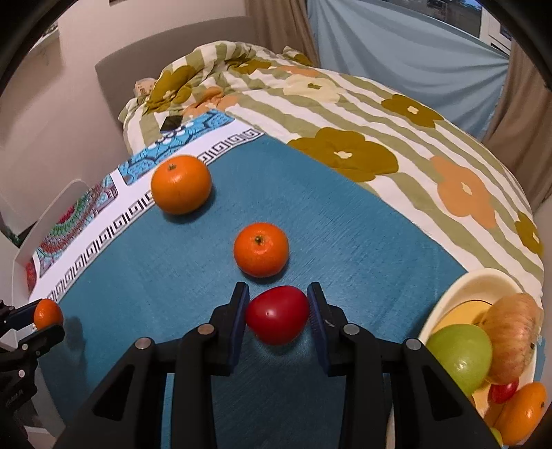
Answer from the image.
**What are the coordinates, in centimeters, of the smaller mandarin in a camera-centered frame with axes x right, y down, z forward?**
(-1.0, 0.8, 13.3)

